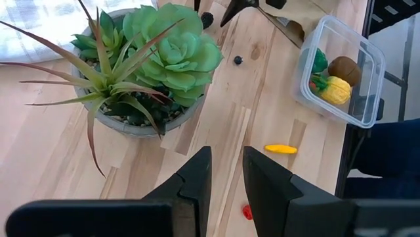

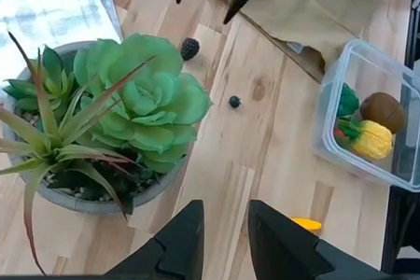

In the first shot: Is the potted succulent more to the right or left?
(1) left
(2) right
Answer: 1
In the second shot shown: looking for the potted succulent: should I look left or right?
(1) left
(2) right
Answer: 1
